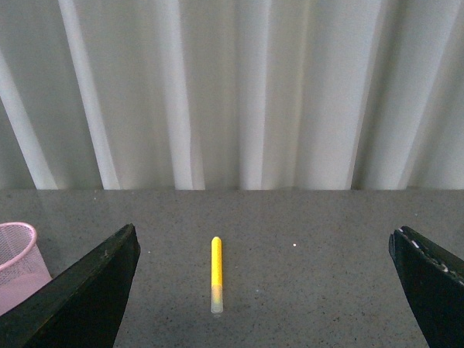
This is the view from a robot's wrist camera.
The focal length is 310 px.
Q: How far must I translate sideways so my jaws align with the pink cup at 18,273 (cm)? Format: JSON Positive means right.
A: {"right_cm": -26.9}
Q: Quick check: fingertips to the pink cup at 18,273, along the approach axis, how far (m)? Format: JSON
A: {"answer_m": 0.177}
